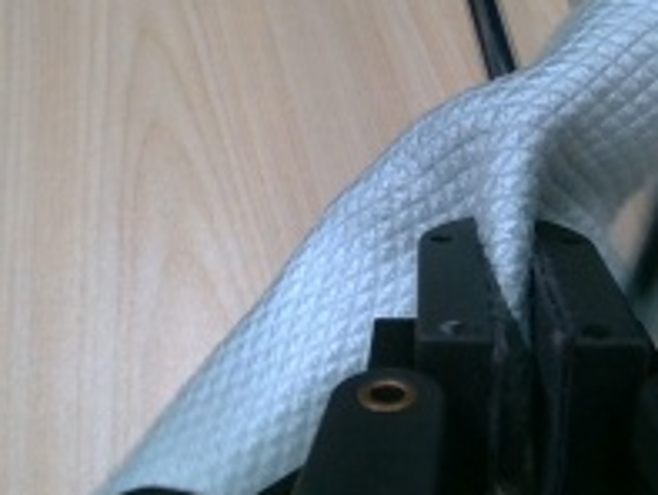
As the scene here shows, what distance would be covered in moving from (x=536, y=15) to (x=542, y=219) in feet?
0.42

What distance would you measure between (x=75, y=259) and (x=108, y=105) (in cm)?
5.0

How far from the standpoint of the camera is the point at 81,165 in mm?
203

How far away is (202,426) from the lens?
0.312 ft

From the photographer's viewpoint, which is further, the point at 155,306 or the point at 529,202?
the point at 155,306

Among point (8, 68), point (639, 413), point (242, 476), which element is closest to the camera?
point (639, 413)

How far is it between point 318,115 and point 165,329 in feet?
0.23

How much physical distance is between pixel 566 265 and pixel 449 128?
0.03 metres

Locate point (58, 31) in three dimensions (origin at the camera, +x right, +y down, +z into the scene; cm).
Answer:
(-8.2, -6.7, 23.4)

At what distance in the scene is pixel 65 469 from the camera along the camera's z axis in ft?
0.52

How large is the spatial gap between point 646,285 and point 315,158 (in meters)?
0.09

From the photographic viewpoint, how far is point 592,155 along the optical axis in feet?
0.33

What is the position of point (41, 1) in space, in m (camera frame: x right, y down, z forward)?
(-0.091, -0.079, 0.244)

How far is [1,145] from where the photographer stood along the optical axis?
213 mm

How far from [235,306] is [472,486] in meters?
0.10

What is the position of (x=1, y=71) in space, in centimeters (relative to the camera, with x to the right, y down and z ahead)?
(-9.6, -5.3, 22.9)

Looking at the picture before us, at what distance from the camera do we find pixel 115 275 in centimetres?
18.3

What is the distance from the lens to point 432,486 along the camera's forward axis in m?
0.06

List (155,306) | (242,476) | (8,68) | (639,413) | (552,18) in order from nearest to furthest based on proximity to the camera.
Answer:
1. (639,413)
2. (242,476)
3. (155,306)
4. (552,18)
5. (8,68)

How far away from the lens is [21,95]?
22.2 cm

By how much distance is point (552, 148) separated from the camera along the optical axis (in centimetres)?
9.6

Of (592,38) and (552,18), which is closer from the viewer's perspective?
(592,38)

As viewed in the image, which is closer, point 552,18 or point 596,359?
point 596,359
